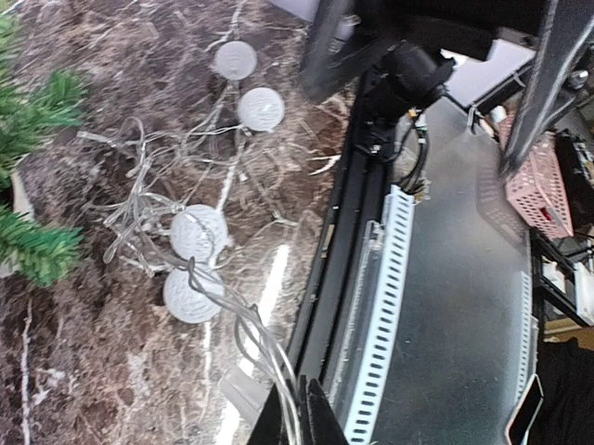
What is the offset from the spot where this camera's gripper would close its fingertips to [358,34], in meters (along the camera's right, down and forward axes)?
(0.031, -0.144, 0.039)

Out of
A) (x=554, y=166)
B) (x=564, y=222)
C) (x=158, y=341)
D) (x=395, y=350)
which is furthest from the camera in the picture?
(x=554, y=166)

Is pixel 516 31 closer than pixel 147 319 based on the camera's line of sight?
Yes

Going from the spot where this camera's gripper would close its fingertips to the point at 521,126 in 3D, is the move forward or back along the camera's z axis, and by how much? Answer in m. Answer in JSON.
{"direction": "back", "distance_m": 0.024}

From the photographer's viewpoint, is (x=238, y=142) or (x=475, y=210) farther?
(x=475, y=210)

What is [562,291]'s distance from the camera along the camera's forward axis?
0.573 metres

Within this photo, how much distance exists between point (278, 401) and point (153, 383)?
8.48 inches

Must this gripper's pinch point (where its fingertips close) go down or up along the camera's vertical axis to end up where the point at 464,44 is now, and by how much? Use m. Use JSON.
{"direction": "up", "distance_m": 0.138}

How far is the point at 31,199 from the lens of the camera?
0.236 m

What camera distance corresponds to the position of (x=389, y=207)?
406 mm

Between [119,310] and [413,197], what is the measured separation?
39.6cm

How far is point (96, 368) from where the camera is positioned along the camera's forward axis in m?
0.218

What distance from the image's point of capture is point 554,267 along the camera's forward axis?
0.565 m

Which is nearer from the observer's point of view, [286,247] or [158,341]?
[158,341]

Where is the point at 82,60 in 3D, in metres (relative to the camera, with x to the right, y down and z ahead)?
(-0.255, -0.201, 0.299)

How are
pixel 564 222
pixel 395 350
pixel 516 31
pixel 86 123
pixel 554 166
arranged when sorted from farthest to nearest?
pixel 554 166 > pixel 564 222 > pixel 395 350 > pixel 86 123 > pixel 516 31

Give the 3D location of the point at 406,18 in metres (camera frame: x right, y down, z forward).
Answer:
(0.057, -0.099, 0.125)

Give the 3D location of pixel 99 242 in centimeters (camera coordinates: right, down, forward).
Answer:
(-17.3, 1.7, 25.6)

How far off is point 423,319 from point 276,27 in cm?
49.0

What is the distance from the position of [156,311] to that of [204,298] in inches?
1.80

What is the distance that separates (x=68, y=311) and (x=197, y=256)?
0.132 metres

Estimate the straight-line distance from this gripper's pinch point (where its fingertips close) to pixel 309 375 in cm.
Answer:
22.5

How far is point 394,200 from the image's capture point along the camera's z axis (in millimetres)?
417

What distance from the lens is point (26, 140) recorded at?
4.91 inches

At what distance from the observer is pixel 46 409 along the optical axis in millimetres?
185

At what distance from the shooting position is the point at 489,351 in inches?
16.02

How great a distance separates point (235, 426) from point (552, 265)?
0.745 metres
